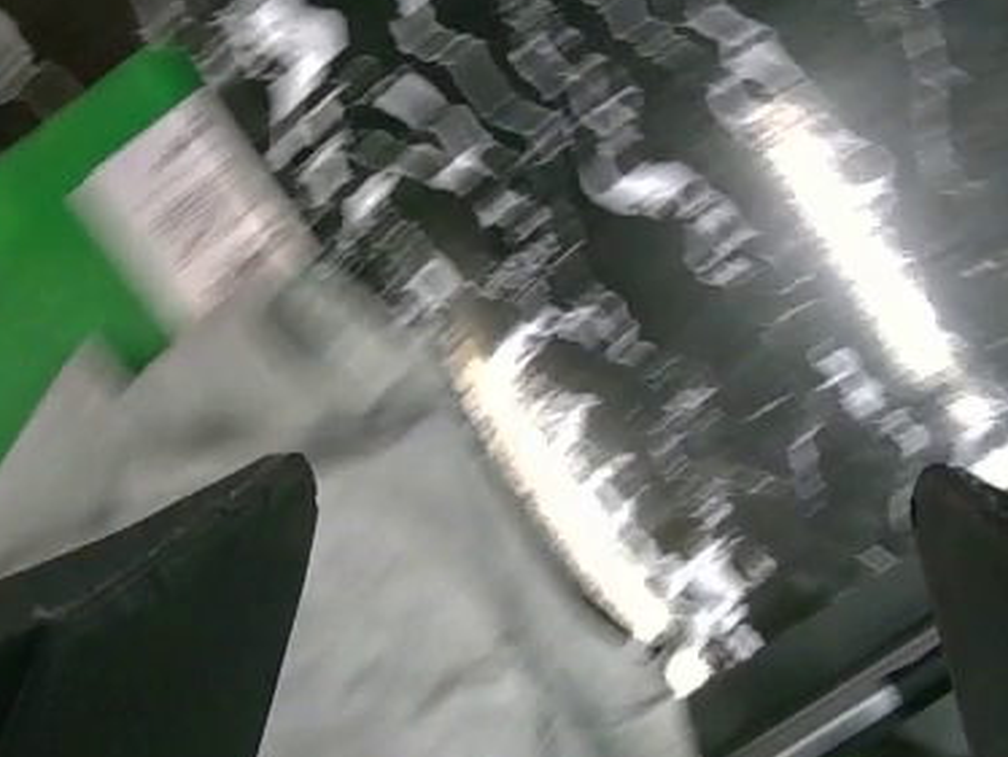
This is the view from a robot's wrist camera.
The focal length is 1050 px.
In camera coordinates, the white label @ x=187, y=211 has a depth of 0.37m.
Side to side, the width of the white label @ x=187, y=211 is about 0.06m.
